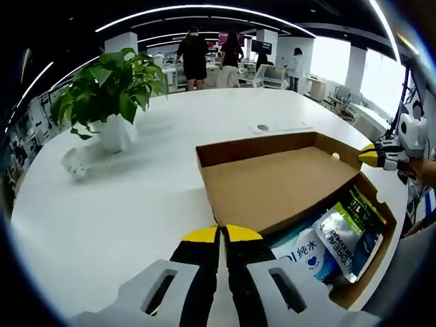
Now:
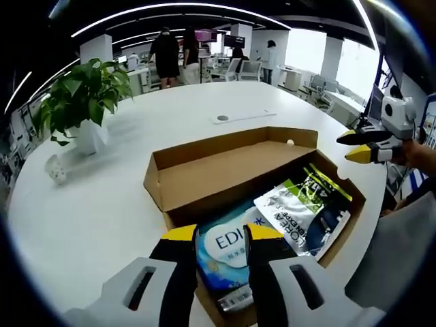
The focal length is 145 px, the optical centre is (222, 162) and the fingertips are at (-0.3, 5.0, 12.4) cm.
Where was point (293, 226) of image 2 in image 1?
[343, 249]
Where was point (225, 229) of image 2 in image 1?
[281, 253]
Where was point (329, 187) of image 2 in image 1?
[369, 210]
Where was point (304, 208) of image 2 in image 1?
[351, 231]
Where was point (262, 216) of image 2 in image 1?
[317, 240]
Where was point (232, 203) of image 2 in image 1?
[288, 226]
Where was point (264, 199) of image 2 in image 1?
[320, 223]
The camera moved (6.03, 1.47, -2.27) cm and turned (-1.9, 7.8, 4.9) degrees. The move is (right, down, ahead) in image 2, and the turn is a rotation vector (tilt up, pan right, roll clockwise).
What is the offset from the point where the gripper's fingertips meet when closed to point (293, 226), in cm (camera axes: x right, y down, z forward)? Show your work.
Match in image 1: (343, 249)
Lens distortion: too large to triangulate
Depth ≈ 16.0 cm
Right of the camera ≈ 9.3 cm
Down from the camera ≈ 8.5 cm
From the fingertips = (right, down, depth) − fingertips = (9.3, 8.5, 16.0) − (-0.3, 5.0, 12.4) = (9.6, 3.5, 3.6) cm
If I closed now, would that point be between the fingertips? no
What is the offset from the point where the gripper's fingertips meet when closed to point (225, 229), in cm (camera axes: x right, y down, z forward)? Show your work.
Match in image 1: (281, 253)
Lens distortion: too large to triangulate
Depth ≈ 18.7 cm
Right of the camera ≈ 0.3 cm
Down from the camera ≈ 9.5 cm
From the fingertips = (right, down, depth) − fingertips = (0.3, 9.5, 18.7) − (-0.3, 5.0, 12.4) = (0.6, 4.5, 6.3) cm
If I closed now, would that point be between the fingertips? no
